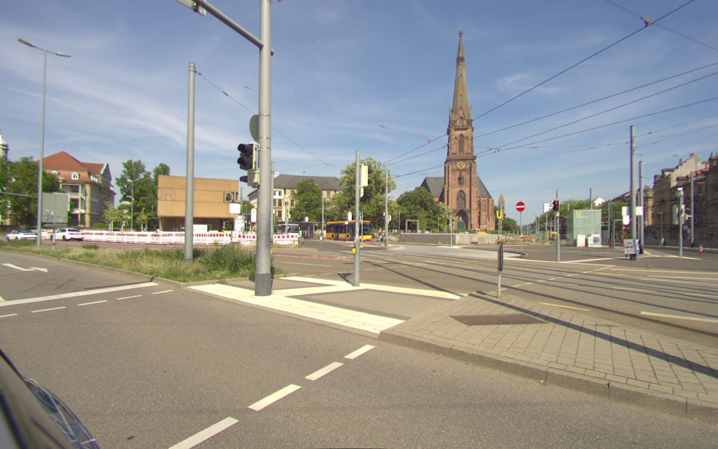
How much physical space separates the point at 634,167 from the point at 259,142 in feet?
76.2

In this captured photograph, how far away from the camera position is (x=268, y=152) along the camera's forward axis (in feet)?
26.2

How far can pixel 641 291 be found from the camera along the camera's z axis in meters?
9.30

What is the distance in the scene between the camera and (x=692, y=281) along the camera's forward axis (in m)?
11.3

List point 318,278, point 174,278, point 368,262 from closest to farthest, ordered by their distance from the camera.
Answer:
1. point 174,278
2. point 318,278
3. point 368,262

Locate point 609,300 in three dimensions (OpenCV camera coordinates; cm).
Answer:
(535, 157, 779)

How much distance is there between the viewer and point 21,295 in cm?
802

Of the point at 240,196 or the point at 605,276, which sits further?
the point at 240,196

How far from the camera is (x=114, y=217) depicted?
5442cm

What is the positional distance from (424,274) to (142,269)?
9.01 meters

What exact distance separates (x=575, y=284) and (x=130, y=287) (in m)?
11.7

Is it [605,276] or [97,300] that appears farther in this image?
[605,276]

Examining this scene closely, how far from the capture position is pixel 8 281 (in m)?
9.94

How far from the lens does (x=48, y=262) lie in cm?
1581

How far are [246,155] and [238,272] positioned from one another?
4840 mm

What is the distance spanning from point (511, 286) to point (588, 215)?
39870 mm

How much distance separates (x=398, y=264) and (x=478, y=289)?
25.4 ft

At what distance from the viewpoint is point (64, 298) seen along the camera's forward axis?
7.71 meters

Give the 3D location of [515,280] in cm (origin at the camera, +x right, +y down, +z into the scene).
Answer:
(492, 168, 1137)

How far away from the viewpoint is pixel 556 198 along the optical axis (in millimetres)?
19018

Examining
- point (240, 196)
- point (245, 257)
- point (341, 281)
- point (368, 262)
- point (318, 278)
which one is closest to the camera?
point (341, 281)

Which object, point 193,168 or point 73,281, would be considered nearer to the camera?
point 73,281

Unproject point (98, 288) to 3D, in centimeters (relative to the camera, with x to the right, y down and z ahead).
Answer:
(-610, 152, 893)
